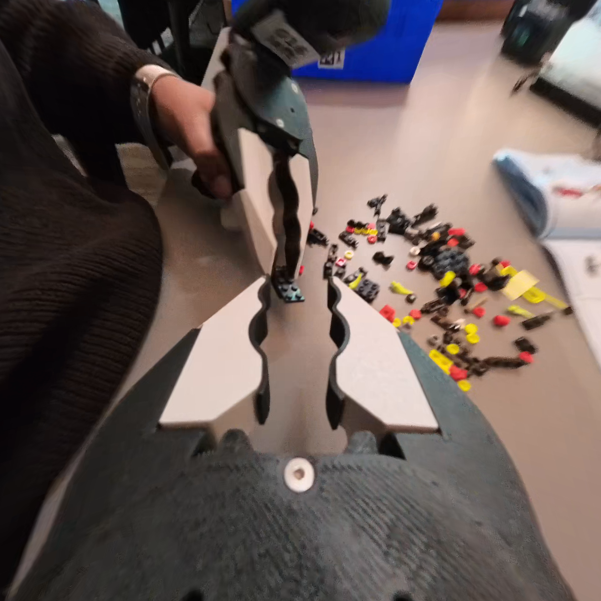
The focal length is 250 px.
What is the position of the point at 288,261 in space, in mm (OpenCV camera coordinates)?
(-9, -31, 202)

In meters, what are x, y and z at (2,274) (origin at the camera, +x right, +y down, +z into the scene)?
(-0.174, -0.015, 0.148)

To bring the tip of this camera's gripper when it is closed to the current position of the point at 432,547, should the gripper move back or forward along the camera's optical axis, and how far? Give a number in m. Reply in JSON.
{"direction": "back", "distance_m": 0.111}

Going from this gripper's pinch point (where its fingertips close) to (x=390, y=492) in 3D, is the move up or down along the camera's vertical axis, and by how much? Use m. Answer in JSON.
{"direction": "down", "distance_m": 0.051}

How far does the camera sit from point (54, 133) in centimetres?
27.2

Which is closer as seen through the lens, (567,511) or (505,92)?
(567,511)

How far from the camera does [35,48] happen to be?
0.698 ft

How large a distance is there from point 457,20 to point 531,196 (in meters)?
0.56

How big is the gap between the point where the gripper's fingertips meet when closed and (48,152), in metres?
0.24

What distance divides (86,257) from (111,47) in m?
0.20

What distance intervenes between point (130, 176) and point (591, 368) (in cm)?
171.8

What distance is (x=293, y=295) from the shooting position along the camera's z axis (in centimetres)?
18.5

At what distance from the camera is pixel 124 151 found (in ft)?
4.62

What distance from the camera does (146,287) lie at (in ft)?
0.67

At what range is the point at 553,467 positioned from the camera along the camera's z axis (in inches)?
6.41

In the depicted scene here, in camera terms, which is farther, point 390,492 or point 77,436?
point 77,436

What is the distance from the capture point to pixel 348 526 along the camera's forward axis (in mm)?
43

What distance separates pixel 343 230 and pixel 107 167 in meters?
0.33

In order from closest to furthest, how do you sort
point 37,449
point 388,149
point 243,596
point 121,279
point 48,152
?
1. point 243,596
2. point 37,449
3. point 121,279
4. point 48,152
5. point 388,149

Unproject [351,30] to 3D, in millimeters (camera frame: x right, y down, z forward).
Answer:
(30, -158, 147)

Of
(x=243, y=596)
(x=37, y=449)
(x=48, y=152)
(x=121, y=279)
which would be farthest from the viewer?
(x=48, y=152)

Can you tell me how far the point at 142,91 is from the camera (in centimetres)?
21.5

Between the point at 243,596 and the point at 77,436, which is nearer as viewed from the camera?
the point at 243,596

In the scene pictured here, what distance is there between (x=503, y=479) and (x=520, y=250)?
0.897 feet

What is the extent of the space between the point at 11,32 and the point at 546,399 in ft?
1.67

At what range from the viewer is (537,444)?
0.17m

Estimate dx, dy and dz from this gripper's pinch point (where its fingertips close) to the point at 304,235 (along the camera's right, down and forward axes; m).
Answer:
(0.003, -0.038, 0.048)
